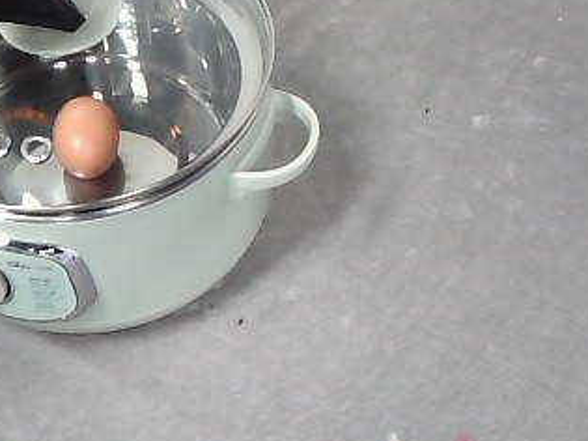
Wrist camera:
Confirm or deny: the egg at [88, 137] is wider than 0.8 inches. yes
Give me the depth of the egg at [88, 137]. I'd estimate 51.6 centimetres.
